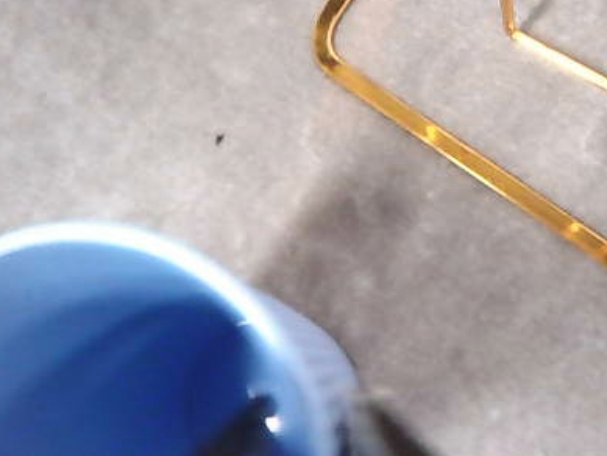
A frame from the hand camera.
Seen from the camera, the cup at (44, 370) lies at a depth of 14.7cm.
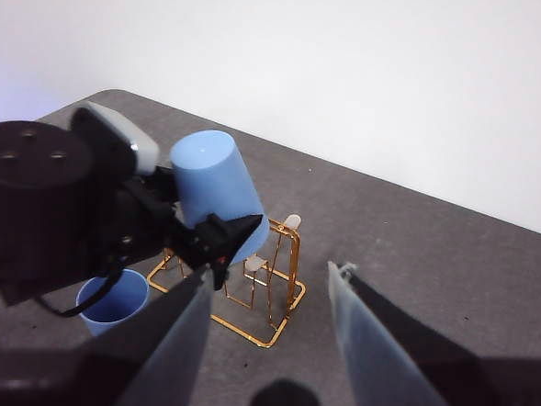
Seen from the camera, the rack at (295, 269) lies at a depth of 55.2cm.
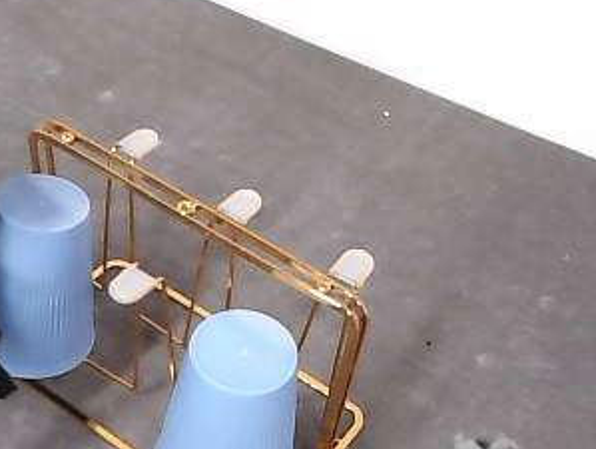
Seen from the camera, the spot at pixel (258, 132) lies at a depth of 80.9cm.
